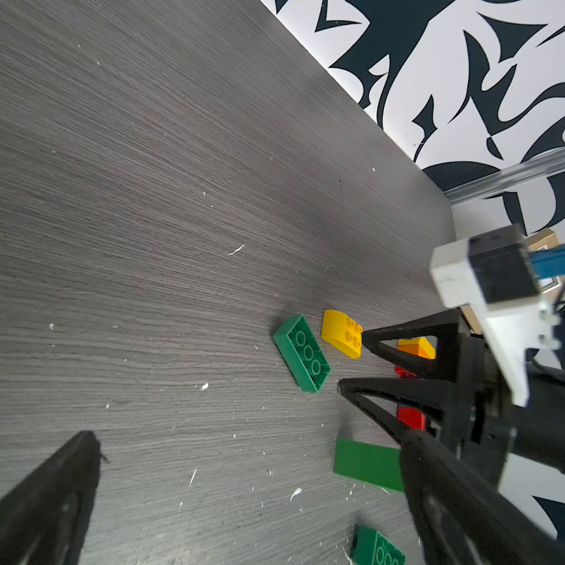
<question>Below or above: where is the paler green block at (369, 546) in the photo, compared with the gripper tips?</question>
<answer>below</answer>
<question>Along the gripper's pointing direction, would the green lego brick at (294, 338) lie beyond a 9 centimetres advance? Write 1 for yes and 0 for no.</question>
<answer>1</answer>
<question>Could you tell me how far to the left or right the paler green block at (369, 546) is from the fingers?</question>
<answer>right: 12.1 centimetres</answer>
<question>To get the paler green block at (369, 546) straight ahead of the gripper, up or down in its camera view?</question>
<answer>down</answer>
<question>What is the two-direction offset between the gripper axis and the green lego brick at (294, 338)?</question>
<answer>right: 4.7 centimetres, down: 9.7 centimetres</answer>
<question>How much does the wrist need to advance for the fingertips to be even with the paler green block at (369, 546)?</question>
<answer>9.8 centimetres</answer>
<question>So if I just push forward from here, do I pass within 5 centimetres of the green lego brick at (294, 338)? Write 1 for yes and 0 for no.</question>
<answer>0</answer>
